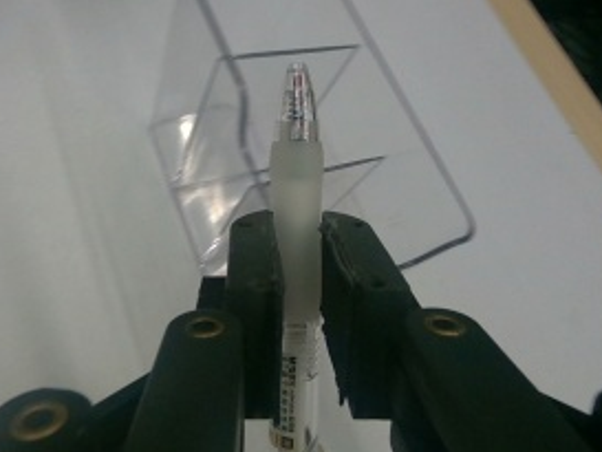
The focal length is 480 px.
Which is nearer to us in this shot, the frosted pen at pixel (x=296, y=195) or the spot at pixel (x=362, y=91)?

the frosted pen at pixel (x=296, y=195)

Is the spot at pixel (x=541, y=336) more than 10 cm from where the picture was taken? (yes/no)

yes

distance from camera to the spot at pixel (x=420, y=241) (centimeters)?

28.9 cm

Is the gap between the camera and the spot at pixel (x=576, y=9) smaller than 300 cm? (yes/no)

yes

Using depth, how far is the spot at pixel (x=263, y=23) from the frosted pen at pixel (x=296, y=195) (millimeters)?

264 mm

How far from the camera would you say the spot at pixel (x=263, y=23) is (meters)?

0.315 m

